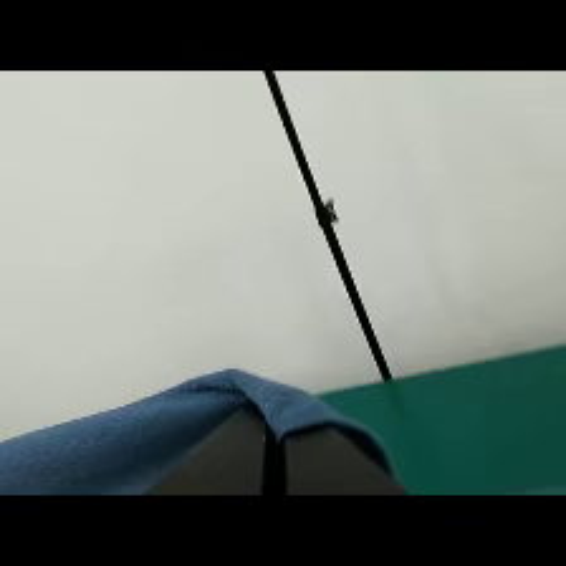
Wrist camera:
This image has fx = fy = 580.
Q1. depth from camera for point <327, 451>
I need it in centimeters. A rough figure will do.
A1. Depth: 12 cm.

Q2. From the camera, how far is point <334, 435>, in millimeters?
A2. Depth: 130 mm.

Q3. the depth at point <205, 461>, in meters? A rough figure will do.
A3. The camera is 0.12 m from point <205, 461>.

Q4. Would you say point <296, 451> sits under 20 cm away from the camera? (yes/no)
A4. Yes.

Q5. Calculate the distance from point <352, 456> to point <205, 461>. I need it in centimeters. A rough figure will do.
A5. Close to 3 cm.

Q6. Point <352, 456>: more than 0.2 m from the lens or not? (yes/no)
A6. No.

